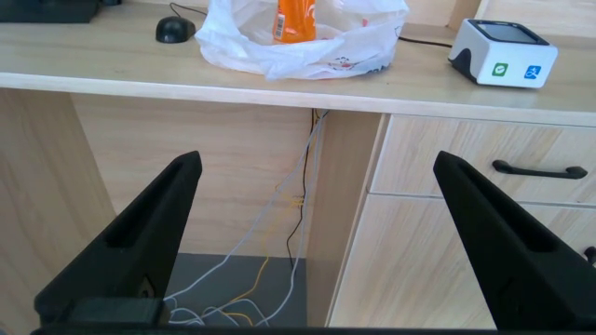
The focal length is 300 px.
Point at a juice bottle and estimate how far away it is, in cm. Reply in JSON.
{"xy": [294, 29], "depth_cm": 46.1}
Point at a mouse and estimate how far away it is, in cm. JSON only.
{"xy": [174, 31], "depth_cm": 49.3}
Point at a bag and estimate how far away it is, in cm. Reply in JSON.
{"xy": [350, 51], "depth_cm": 38.9}
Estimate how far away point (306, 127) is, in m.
0.90
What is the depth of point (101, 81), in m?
0.38
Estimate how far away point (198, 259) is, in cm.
123.8
